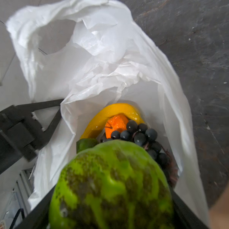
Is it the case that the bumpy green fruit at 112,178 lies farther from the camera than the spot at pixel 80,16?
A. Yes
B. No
B. No
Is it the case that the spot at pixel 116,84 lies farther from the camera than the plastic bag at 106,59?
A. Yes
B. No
A. Yes
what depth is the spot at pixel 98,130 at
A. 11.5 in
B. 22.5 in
A. 11.5 in
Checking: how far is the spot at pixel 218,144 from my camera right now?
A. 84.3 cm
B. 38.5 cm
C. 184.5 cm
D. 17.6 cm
D. 17.6 cm
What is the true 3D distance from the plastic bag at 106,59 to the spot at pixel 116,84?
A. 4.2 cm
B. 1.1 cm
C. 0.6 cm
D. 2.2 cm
A. 4.2 cm
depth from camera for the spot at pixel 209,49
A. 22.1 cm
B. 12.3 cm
A. 22.1 cm
